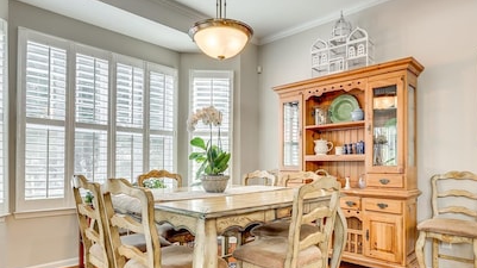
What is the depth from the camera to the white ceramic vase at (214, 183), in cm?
242.8
